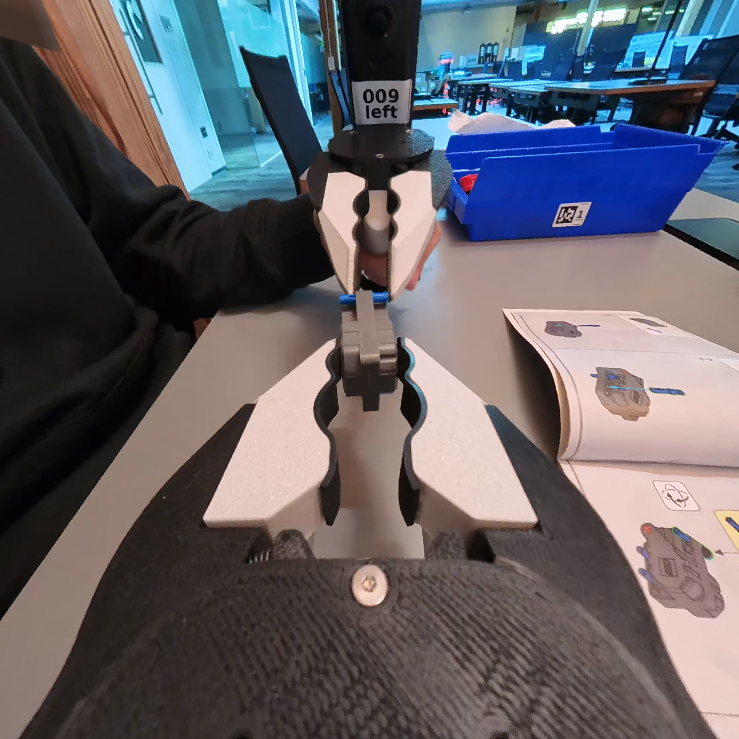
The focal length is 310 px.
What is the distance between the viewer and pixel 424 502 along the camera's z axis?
0.07 metres

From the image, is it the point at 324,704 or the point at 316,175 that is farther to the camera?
the point at 316,175

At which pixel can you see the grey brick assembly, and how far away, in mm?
[368,360], 121 mm

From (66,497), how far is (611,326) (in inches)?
16.74

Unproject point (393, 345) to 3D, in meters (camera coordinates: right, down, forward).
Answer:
(0.010, -0.010, 0.127)

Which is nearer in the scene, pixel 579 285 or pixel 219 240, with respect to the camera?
pixel 219 240

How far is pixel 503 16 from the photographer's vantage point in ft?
16.12

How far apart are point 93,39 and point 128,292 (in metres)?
0.59

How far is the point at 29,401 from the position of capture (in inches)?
7.65

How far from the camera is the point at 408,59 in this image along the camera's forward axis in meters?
0.19

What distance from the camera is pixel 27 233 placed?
8.30 inches

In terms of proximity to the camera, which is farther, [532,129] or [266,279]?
[532,129]

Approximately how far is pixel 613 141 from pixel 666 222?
17.8cm

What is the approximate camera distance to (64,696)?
0.137ft

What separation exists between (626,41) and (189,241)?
20.241 ft

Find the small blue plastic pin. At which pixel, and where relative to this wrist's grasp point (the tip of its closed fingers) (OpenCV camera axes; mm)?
[380,297], offset (6, -21, -2)

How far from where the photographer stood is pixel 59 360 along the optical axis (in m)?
0.22

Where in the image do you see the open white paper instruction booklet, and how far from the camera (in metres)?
[639,400], 0.174 metres

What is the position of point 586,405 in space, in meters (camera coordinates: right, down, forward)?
(0.124, 0.020, 0.176)

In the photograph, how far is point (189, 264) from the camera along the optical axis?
1.045 ft

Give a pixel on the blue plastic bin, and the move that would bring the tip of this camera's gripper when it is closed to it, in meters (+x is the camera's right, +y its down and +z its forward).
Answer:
(580,188), offset (0.265, -0.214, 0.237)
